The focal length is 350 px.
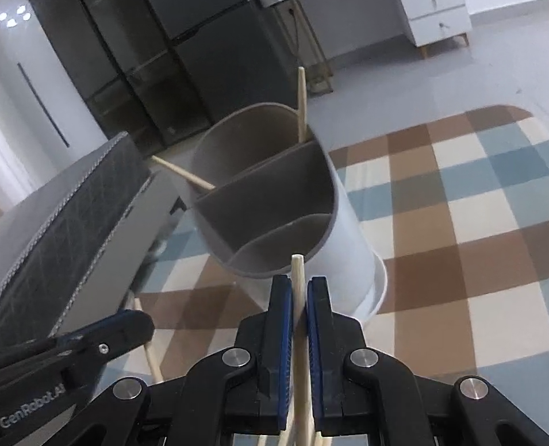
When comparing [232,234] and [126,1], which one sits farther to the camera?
[126,1]

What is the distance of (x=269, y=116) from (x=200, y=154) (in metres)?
0.06

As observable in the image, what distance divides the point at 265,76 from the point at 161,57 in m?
0.64

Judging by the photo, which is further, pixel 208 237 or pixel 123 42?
pixel 123 42

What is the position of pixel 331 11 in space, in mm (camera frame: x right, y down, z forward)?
(339, -1310, 1905)

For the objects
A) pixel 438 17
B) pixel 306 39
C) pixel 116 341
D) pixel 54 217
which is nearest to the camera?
pixel 116 341

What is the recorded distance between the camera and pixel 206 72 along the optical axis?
1.74m

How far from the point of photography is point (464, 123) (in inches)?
16.91

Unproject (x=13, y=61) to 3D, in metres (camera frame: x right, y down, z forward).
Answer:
(-1.952, -1.116, 1.876)

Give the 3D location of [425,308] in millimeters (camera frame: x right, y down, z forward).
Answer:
(123, 72, 269)

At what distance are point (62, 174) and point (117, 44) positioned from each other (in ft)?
3.26

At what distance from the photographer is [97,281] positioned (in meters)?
0.88

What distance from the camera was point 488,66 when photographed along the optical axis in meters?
1.26

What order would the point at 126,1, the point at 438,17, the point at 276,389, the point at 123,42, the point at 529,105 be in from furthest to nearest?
the point at 123,42 → the point at 126,1 → the point at 438,17 → the point at 529,105 → the point at 276,389

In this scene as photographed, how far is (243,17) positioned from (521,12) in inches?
71.68

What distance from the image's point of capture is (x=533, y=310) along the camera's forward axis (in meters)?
0.21

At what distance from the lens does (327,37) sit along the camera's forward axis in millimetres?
2023

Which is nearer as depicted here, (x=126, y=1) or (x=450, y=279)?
(x=450, y=279)

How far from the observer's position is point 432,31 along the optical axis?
1486 mm

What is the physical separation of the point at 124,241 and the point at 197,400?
1040mm

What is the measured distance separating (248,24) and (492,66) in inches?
46.66

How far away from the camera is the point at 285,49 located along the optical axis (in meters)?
1.81

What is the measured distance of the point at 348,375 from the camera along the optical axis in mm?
76
